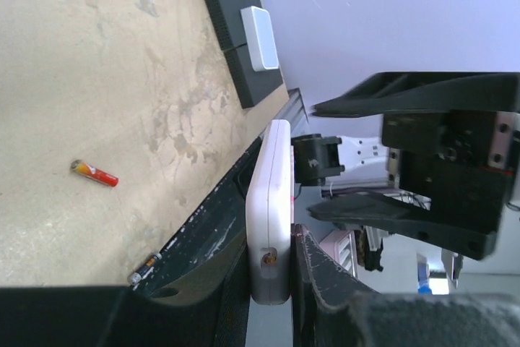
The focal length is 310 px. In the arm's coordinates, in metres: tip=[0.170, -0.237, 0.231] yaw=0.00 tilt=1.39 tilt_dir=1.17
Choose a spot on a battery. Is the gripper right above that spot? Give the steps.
Battery: at (87, 170)
Spot straight below the gripper: (18, 240)
Offset right in the image ≈ 0.034 m
Offset up in the image ≈ 0.066 m
Image right, in the arm's axes = (cos(yaw), sin(yaw)) = (cos(0.00), sin(0.00)) = (1.000, 0.000)
Image up, in the arm's axes = (-sin(yaw), cos(yaw)) = (0.000, 1.000)
Move = offset right * image right + offset up * image up = 0.034 * (1.000, 0.000) + 0.066 * (0.000, 1.000) = (0.034, 0.066) m
Target = tip + move = (0.170, -0.237) + (0.034, 0.066) = (0.204, -0.171) m
Distance to move = sqrt(0.034^2 + 0.066^2) = 0.074 m
Lined up (within 0.02 m)? 0.074 >= 0.02, so no
